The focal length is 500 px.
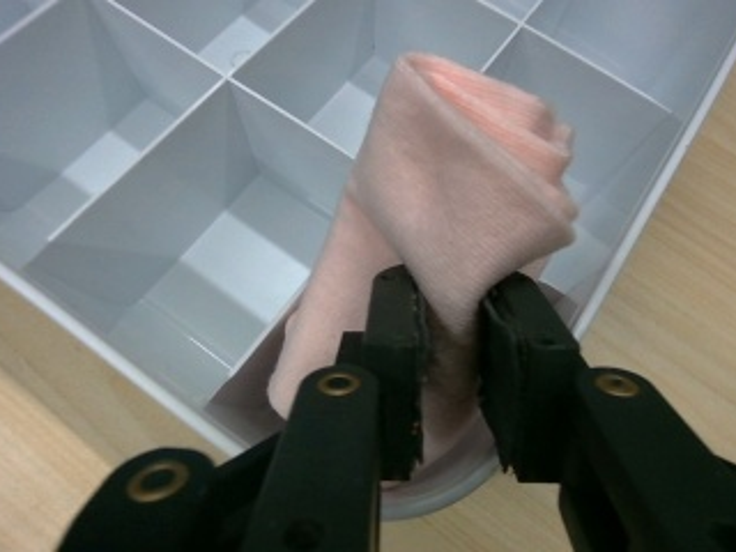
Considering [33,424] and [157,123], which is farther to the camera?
[157,123]

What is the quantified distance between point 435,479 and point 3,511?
0.15 metres

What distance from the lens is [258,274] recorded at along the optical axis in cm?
19.3

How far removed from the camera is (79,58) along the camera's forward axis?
182mm

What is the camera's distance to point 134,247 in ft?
0.56

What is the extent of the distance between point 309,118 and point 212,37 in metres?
0.06

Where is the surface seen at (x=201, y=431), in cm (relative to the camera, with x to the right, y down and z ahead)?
(-3.1, 2.9, 9.7)

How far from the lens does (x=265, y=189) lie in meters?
0.21

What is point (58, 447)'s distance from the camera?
0.17 meters

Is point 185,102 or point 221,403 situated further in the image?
point 185,102

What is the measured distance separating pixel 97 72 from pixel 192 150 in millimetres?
63

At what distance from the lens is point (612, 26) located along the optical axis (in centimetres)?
21.7

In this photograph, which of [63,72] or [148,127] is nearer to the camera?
[63,72]

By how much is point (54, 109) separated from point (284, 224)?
0.295ft

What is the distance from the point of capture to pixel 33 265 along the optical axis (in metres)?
0.14

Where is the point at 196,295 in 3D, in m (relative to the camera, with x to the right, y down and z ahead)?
(-0.063, 0.007, 0.190)

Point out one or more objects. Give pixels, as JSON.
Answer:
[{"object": "pink cloth", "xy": [461, 182]}]

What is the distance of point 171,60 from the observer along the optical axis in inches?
6.78
